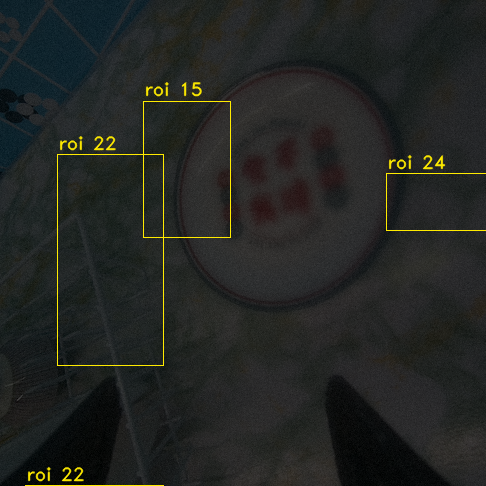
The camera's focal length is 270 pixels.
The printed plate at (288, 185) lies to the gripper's right.
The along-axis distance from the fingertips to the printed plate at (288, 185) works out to 6.8 in.
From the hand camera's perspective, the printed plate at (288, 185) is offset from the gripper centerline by 0.6 in up.
